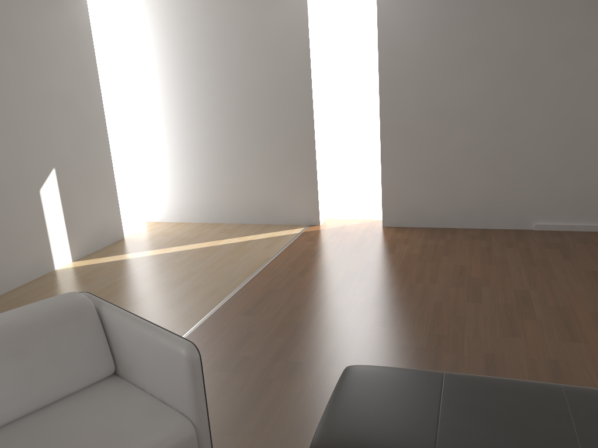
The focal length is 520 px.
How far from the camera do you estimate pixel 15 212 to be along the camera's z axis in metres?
4.45

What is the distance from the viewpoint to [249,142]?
19.1 ft

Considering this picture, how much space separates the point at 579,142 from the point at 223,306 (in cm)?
358

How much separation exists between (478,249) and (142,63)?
13.9 ft

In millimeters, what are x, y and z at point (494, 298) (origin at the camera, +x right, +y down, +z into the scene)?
(1363, 522, 3603)

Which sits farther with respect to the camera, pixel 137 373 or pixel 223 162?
pixel 223 162

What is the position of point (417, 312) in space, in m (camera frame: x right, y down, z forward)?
(0.79, 0.59, 3.47)

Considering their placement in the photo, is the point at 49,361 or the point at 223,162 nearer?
the point at 49,361

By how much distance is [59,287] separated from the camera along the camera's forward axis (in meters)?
4.42

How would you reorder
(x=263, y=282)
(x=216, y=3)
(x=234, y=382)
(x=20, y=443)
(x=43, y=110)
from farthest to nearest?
(x=216, y=3)
(x=43, y=110)
(x=263, y=282)
(x=234, y=382)
(x=20, y=443)

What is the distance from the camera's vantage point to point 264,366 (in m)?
2.93

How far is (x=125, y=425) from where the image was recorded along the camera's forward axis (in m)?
1.85

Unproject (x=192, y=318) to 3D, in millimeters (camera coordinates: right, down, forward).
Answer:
(-744, 662, 3613)

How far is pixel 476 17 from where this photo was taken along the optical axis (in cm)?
479

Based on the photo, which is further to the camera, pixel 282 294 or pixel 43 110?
pixel 43 110

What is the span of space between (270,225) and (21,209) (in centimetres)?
255

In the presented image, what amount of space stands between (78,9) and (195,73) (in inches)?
51.3

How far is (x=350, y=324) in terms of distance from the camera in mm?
3364

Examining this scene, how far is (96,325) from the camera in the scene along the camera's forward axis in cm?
219

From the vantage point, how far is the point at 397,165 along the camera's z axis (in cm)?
537

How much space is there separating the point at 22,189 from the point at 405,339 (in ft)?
11.5

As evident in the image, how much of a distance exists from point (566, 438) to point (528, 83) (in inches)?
154

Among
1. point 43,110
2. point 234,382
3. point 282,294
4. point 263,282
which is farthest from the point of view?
point 43,110
